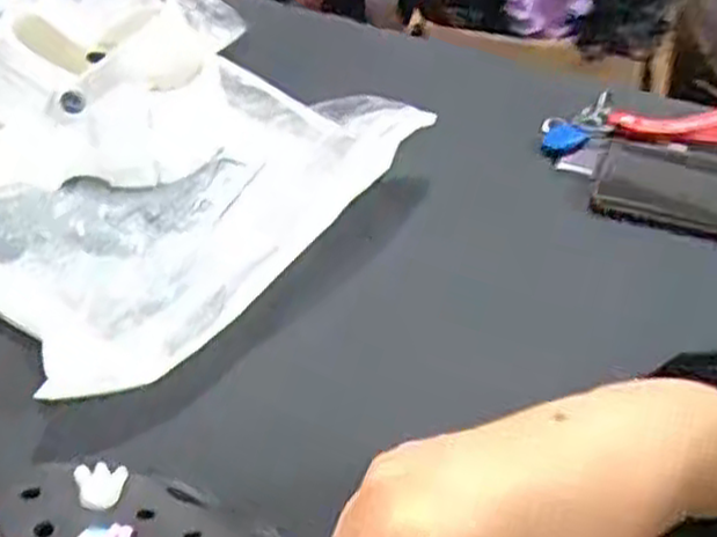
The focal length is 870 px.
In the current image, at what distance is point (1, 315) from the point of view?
0.52 meters

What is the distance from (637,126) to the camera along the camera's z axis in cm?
62.3

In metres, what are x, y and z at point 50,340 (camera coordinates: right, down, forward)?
(-0.181, 0.042, 0.500)

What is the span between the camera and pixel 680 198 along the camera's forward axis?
0.60m

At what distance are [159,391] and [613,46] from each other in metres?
1.23

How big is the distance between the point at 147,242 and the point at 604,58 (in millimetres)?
1137

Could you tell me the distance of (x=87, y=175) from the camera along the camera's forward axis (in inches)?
24.06

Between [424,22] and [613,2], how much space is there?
1.016ft

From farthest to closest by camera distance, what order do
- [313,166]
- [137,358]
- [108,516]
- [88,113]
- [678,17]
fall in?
[678,17] > [313,166] > [88,113] > [137,358] > [108,516]

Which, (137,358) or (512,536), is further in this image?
(137,358)

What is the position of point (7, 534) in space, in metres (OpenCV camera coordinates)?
(-0.135, 0.103, 0.326)

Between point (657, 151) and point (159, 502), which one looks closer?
point (159, 502)

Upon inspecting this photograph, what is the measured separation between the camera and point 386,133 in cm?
60.6

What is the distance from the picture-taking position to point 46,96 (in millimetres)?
568

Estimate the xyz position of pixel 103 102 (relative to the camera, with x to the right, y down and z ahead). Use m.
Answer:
(-0.169, -0.110, 0.572)

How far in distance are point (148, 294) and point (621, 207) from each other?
1.005 ft

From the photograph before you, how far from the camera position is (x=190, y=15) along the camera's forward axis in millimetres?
753

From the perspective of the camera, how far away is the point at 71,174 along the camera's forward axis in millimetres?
615

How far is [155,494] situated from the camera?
35.6 cm

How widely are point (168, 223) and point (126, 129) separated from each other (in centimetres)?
9.2

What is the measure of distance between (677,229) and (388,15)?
2.02 m

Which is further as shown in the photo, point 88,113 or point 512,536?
point 88,113

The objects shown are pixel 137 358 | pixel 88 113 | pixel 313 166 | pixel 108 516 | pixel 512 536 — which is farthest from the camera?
pixel 313 166
